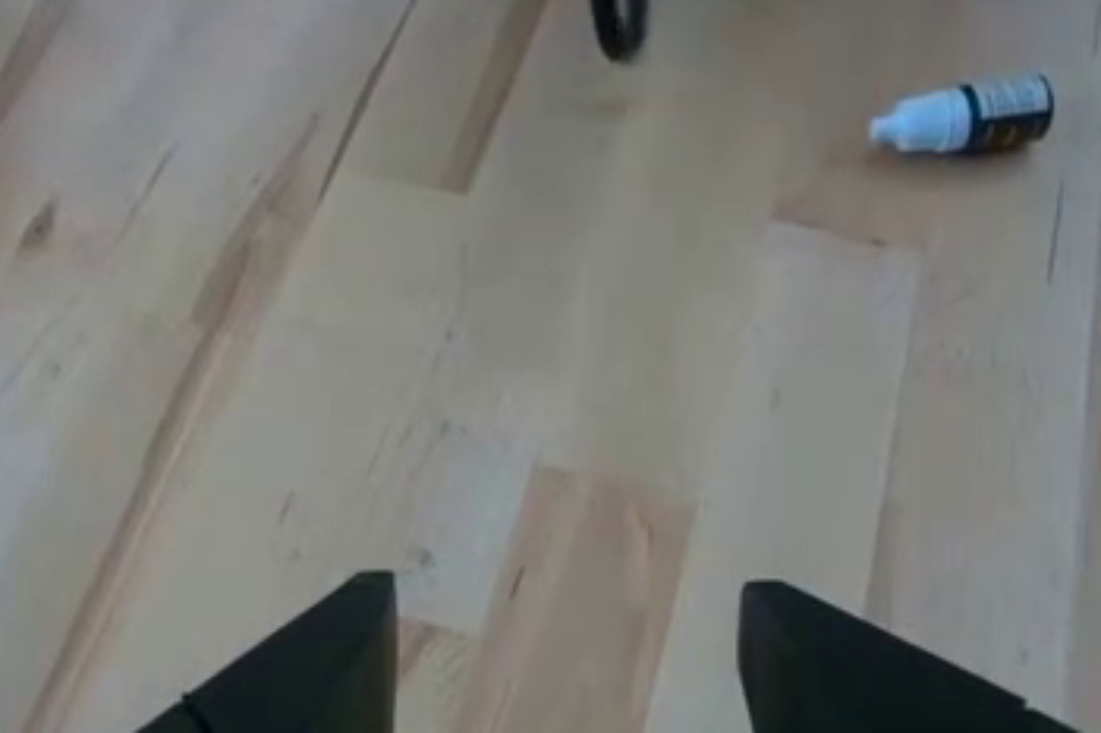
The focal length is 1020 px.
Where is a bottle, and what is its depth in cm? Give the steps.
Pixel: (976, 117)
Edge pixels: (869, 131), (1053, 108)
Apparent size = √((1053 - 869)² + (131 - 108)²) = 185 px
Actual size ≈ 5.0 cm
Distance from the camera = focal length · actual size / apparent size = 1020 · 5.0 / 185 = 27.6 cm
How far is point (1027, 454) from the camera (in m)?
0.26
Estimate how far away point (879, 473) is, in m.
0.26
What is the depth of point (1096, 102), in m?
0.30
